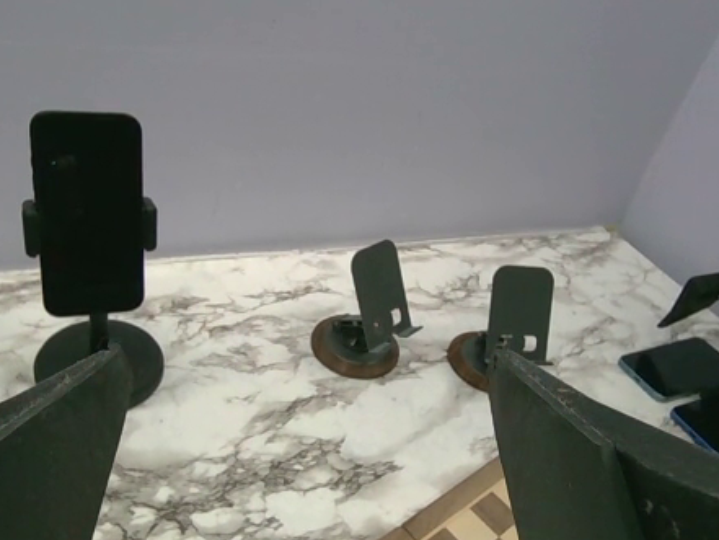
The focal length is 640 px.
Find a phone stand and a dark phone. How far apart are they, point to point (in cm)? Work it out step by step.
Phone stand: pixel (356, 346), depth ≈ 66.0 cm
Dark phone: pixel (85, 150), depth ≈ 42.2 cm
Gap in the image plane ≈ 24.1 cm
Depth gap = 66.0 − 42.2 = 23.8 cm
Total distance = √(gap in the image plane² + depth gap²) = √(24.1² + 23.8²) = 33.9 cm
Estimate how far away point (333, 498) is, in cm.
52.3
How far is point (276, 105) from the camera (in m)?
0.69
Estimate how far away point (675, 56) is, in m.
0.86
